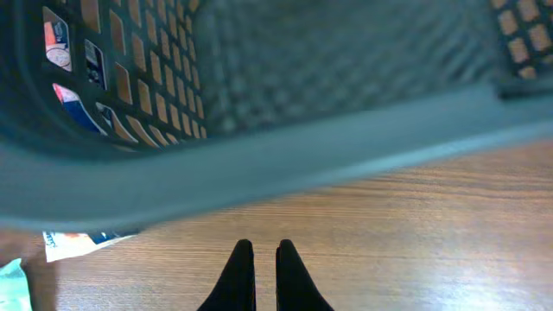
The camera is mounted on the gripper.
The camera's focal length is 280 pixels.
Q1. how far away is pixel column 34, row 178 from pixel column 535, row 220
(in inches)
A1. 17.9 inches

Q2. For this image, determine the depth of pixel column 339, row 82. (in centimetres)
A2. 33.4 centimetres

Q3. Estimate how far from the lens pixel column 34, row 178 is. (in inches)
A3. 2.5 inches

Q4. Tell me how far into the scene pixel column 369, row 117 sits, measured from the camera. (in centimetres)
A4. 6.6 centimetres

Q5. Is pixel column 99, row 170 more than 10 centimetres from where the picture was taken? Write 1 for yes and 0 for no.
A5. 0

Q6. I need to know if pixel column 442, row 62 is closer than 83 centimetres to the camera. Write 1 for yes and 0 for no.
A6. 1

